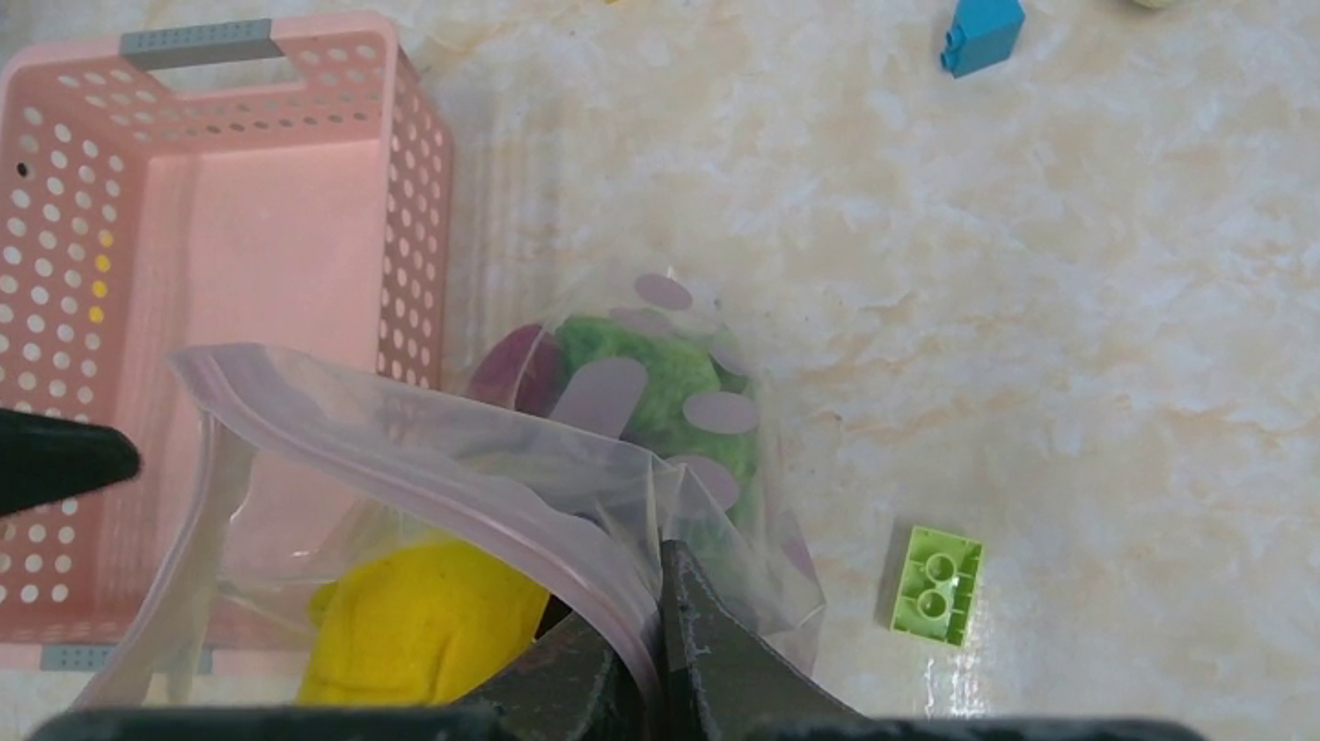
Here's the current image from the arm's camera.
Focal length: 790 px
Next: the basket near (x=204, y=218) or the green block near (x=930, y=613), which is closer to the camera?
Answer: Going with the green block.
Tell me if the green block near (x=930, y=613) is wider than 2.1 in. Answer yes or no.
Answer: no
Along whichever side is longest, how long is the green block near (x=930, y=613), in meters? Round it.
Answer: close to 0.05 m
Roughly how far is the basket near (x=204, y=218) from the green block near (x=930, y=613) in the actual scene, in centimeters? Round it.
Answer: It's about 45 cm.
